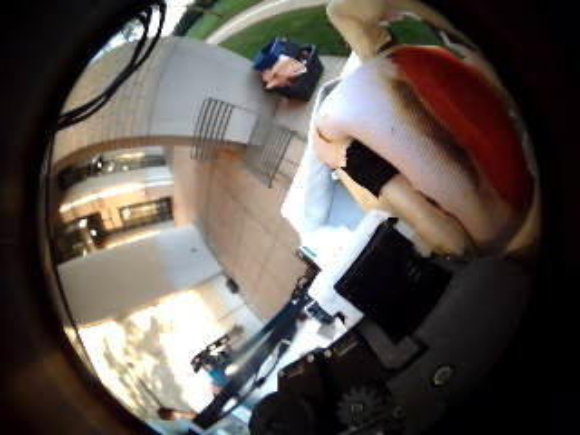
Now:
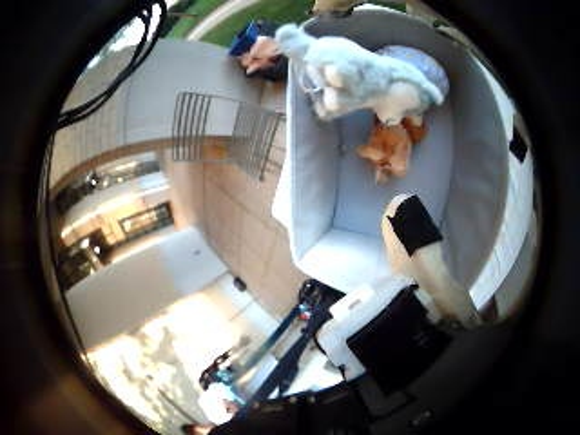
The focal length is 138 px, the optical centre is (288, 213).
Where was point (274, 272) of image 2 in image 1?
[269, 276]
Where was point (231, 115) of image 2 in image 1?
[248, 124]
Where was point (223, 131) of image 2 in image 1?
[240, 138]
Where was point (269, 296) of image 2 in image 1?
[260, 299]
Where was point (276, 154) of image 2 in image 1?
[287, 166]
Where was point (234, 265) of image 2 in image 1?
[229, 266]
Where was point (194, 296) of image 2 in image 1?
[186, 292]
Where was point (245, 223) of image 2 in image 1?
[246, 226]
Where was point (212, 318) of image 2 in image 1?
[202, 315]
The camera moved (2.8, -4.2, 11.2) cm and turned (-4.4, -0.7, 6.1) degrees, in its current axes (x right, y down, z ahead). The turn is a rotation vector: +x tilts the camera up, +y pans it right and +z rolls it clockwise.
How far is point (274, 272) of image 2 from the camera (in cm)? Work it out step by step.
Match in image 1: (269, 276)
Lens distortion: small
With the camera's turn undone = (269, 276) rotated by (4.4, 0.7, -6.1) degrees = (277, 265)
Shift in y = 265 − 272 = -7 px, too small to triangulate
Estimated depth ≈ 189.8 cm
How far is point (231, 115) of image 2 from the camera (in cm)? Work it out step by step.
Match in image 1: (248, 124)
Lens distortion: too large to triangulate
Estimated depth ≈ 101.9 cm
